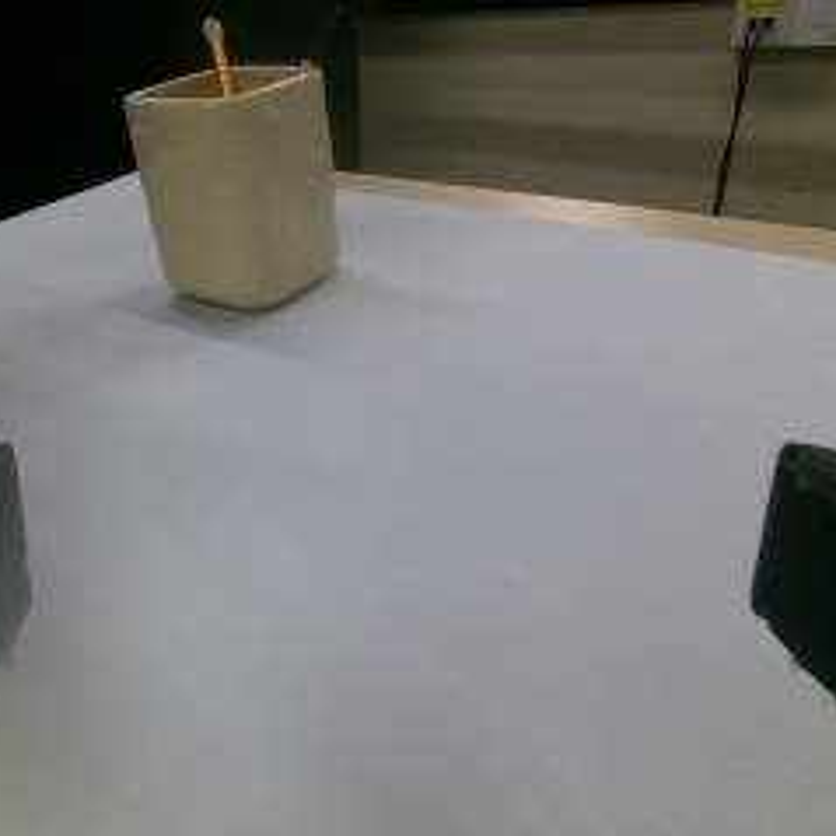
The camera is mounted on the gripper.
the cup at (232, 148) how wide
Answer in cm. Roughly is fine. 10 cm, roughly.
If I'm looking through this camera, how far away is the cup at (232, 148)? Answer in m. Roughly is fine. That's 0.35 m.
